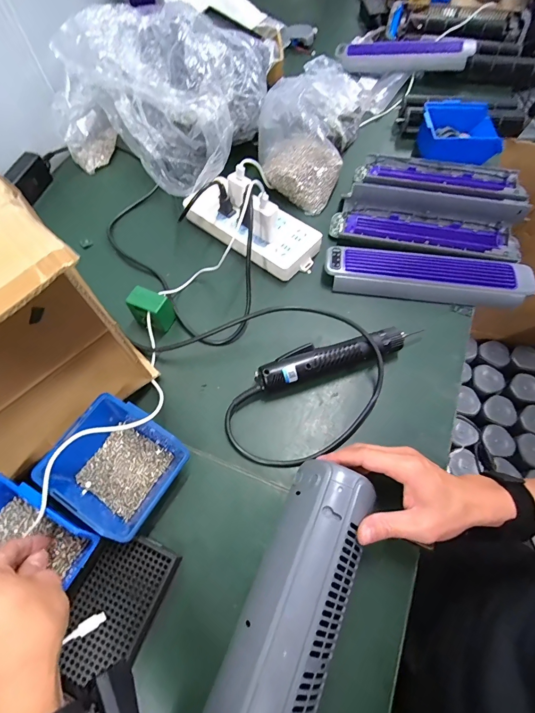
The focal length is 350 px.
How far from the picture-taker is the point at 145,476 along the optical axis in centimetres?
40.0

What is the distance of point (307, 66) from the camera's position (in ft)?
2.223

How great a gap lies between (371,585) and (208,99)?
67.6 cm

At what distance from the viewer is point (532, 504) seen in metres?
0.343

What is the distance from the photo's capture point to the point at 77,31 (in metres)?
0.513

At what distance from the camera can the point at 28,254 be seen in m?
0.284

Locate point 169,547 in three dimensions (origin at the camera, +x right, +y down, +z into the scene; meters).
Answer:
(-0.107, 0.209, 0.376)

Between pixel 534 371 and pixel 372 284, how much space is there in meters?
0.698

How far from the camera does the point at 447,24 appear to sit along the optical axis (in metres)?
0.878

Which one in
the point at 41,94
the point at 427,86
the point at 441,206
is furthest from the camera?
the point at 427,86

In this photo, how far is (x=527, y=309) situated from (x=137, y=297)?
91.8cm

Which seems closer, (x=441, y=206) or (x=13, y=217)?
(x=13, y=217)

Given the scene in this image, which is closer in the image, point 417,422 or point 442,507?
point 442,507

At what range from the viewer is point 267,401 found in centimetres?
45.6

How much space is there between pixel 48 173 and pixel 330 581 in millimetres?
803

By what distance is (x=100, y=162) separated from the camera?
69.9 centimetres

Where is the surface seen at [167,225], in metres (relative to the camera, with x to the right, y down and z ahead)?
(-0.178, -0.233, 0.627)

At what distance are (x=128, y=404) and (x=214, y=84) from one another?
47.7 cm

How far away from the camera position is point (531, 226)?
1.250 m

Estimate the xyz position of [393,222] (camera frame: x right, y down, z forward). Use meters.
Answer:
(0.210, -0.222, 0.590)

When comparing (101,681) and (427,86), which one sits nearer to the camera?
(101,681)

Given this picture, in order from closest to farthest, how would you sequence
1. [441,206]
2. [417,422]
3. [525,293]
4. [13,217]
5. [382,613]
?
[13,217] → [382,613] → [417,422] → [525,293] → [441,206]

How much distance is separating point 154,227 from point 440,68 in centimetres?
73.9
